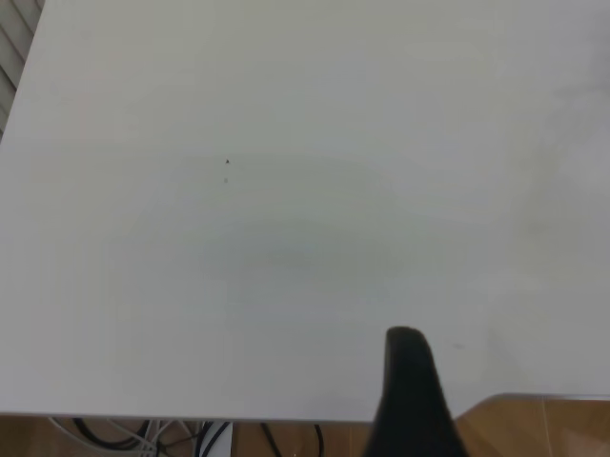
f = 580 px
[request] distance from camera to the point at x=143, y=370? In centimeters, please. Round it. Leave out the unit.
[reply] 48
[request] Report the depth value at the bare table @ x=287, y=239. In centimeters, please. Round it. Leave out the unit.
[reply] 53
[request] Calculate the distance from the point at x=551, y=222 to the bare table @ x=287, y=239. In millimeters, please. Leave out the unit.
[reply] 239
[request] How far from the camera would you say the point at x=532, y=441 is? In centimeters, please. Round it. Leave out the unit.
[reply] 134
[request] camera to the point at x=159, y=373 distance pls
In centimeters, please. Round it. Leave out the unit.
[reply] 48
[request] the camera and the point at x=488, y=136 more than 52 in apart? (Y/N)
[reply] N.
